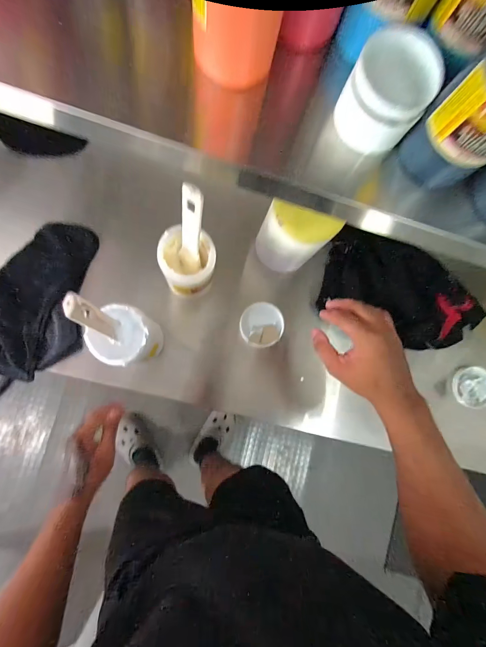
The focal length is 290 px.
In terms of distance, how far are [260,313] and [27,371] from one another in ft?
1.514

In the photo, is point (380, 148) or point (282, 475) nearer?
point (380, 148)

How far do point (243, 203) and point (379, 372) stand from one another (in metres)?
0.700

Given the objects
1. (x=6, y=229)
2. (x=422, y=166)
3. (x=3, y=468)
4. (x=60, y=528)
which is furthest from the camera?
(x=3, y=468)

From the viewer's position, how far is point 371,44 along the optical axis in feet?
1.094

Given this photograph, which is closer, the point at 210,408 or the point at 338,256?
the point at 338,256

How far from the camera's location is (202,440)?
129.4 centimetres

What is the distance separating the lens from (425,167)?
35.5cm

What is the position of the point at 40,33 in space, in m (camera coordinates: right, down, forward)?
(-0.275, -0.393, 0.394)

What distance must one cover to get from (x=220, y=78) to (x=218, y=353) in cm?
101.2

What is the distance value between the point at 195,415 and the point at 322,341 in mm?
1048

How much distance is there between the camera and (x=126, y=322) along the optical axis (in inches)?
18.58

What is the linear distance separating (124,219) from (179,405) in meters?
0.802

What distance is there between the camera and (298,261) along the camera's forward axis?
59.2cm

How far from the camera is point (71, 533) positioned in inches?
16.17

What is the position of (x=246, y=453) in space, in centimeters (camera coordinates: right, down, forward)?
(1.8, 60.3, 134.5)

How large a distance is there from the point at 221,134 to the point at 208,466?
101.6 centimetres

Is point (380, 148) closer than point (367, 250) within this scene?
Yes

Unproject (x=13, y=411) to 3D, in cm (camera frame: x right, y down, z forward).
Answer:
(-98.0, 37.4, 124.0)

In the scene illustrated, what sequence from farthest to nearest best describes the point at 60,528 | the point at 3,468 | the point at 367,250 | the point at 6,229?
the point at 3,468 > the point at 6,229 > the point at 367,250 > the point at 60,528

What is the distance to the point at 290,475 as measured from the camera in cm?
138.8

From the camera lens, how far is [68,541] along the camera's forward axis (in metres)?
0.405

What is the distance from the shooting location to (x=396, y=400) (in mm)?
357
